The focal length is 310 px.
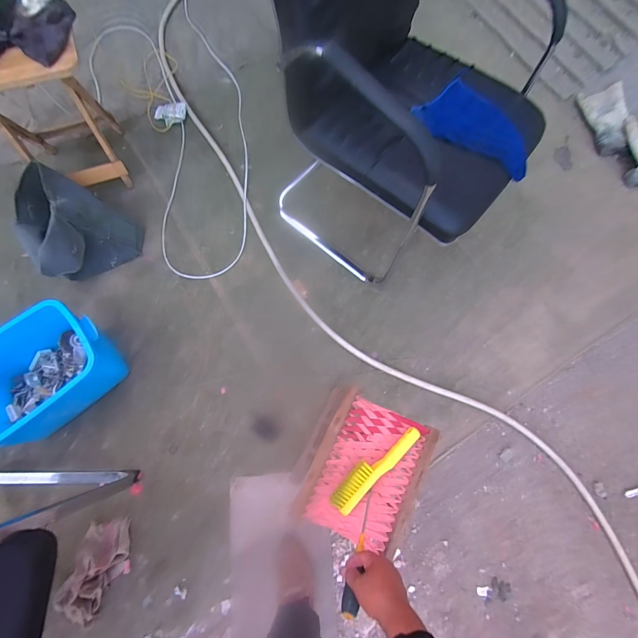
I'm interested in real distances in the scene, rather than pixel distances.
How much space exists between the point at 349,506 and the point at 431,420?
442 mm

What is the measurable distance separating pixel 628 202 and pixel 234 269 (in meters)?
1.574

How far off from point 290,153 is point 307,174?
126mm

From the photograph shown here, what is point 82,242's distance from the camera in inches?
36.77

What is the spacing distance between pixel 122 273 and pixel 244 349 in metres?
0.514

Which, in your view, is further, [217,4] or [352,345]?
[217,4]

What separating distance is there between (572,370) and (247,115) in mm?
1572

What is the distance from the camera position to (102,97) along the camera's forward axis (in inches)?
50.39

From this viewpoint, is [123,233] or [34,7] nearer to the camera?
[34,7]

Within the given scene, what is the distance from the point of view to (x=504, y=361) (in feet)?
3.479

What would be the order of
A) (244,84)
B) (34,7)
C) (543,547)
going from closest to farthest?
(34,7), (543,547), (244,84)

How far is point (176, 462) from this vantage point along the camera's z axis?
0.953 metres

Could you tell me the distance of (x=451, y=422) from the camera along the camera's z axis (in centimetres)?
99.8

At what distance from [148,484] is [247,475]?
0.295m

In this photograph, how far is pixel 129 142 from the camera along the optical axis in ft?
4.106

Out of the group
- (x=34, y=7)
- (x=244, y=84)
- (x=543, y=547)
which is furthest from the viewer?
(x=244, y=84)

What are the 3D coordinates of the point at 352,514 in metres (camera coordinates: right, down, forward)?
(0.075, 0.439, 0.694)

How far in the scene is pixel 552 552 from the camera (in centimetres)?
91.4

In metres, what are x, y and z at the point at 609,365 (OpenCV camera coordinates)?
(1.003, 0.159, 1.067)

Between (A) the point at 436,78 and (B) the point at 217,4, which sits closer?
(A) the point at 436,78

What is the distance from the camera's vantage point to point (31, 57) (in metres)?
0.714

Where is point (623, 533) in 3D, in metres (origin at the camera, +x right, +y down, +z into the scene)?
(0.908, 0.640, 0.922)

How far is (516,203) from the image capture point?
1221 mm
